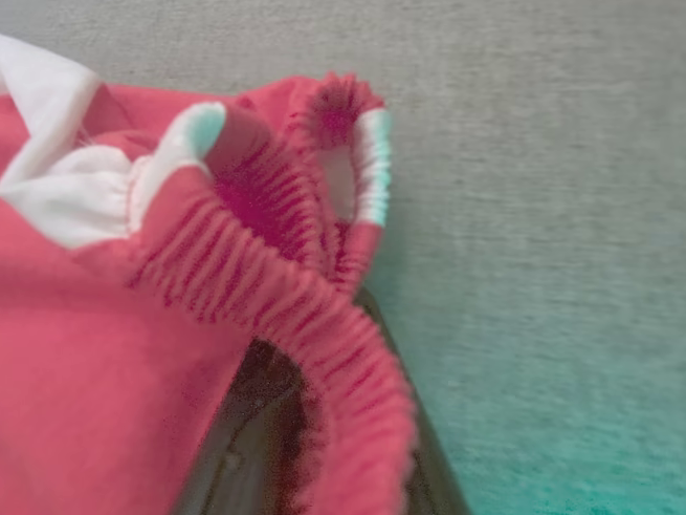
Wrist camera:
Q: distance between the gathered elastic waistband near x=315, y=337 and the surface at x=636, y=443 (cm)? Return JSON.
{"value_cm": 5.7}

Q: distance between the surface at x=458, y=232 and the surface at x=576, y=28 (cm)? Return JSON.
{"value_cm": 6.8}

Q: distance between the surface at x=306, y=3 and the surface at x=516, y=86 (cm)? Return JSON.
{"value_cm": 7.6}

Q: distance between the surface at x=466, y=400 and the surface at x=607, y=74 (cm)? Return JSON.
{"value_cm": 8.5}

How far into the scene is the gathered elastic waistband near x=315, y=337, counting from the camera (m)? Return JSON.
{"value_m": 0.075}

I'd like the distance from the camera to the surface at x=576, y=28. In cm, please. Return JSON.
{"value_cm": 13.4}

